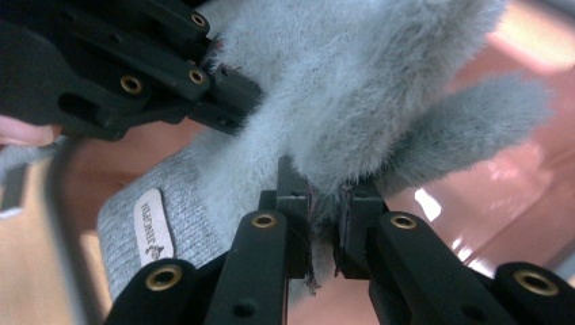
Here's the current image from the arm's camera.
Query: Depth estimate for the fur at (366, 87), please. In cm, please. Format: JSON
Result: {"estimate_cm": 8.6}
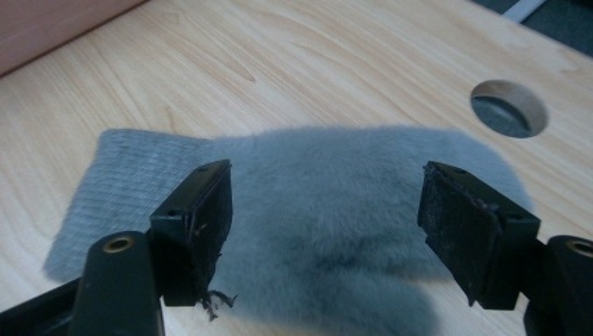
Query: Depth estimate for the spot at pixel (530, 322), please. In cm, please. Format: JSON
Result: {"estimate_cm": 6.4}
